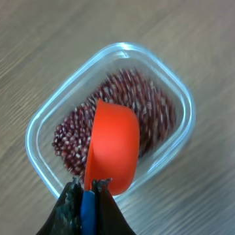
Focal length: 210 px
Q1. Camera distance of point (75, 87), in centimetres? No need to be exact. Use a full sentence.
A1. The distance between the lens and point (75, 87) is 21 centimetres.

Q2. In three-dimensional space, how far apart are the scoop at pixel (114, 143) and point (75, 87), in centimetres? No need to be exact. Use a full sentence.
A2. The vector from the scoop at pixel (114, 143) to point (75, 87) has a length of 11 centimetres.

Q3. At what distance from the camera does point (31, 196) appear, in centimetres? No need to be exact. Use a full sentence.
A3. The camera is separated from point (31, 196) by 27 centimetres.

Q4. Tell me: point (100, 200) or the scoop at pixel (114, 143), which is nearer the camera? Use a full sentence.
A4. Weighing point (100, 200) against the scoop at pixel (114, 143) for camera distance, the nearer is point (100, 200).

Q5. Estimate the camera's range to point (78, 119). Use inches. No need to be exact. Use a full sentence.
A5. The range from the camera to point (78, 119) is 10 inches.

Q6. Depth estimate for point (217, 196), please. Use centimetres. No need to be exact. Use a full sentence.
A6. From where the picture was taken, point (217, 196) is about 24 centimetres away.

